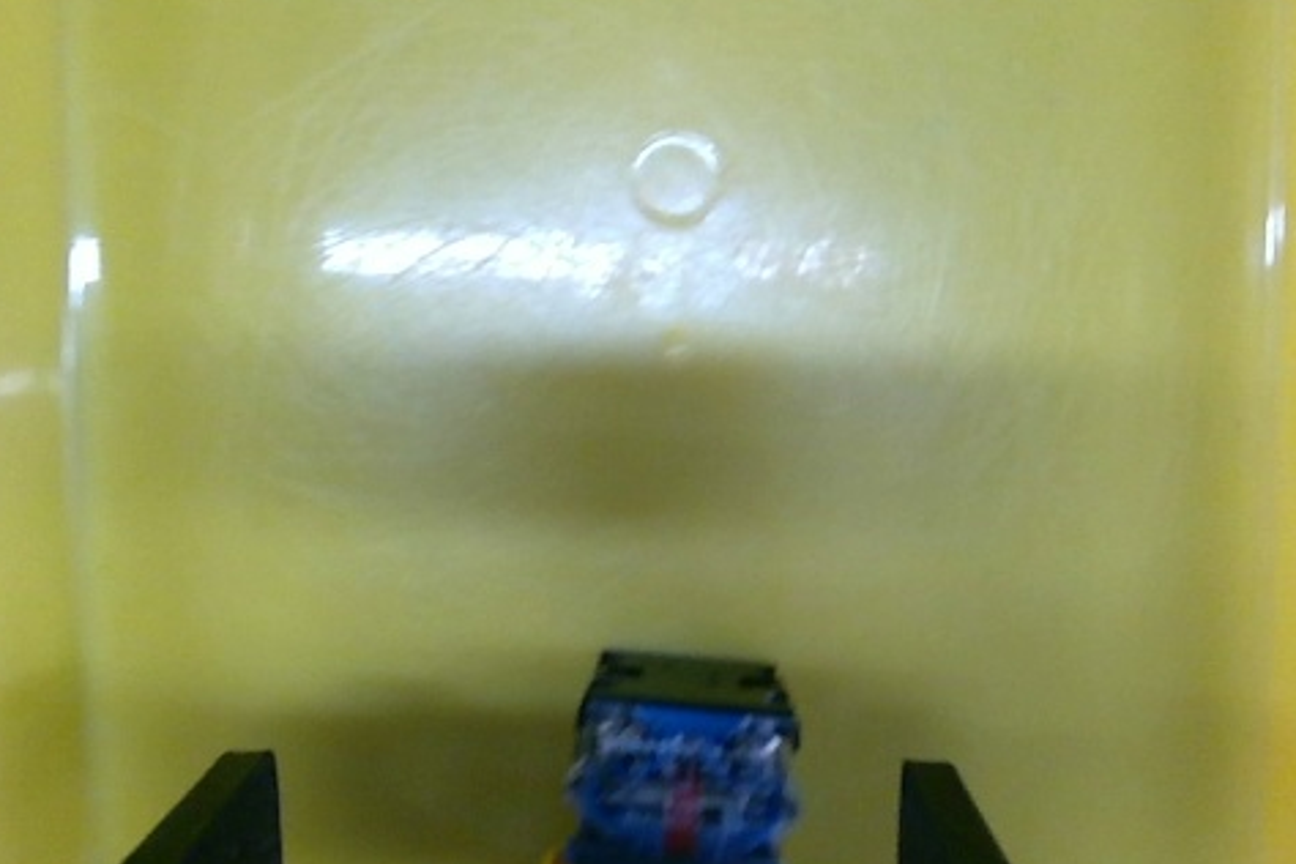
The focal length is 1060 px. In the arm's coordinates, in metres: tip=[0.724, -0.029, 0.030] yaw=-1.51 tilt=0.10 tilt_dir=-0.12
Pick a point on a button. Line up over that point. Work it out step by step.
Button: at (676, 821)
Spot straight below the gripper: (600, 771)
Gap right in the image ≈ 0.011 m
Gap up in the image ≈ -0.009 m
Image right, in the arm's axes = (cos(yaw), sin(yaw)) = (cos(-1.51), sin(-1.51)) = (0.061, -0.998)
Image up, in the arm's axes = (-sin(yaw), cos(yaw)) = (0.998, 0.061)
Move = gap right · image right + gap up · image up = 0.011 · (0.061, -0.998) + (-0.009) · (0.998, 0.061) = (-0.008, -0.012) m
New position = tip + move = (0.724, -0.029) + (-0.008, -0.012) = (0.716, -0.041) m
Distance to move = √((-0.008)² + (-0.012)²) = 0.014 m
Lined up already (within 0.02 m)? 0.014 < 0.02, so yes
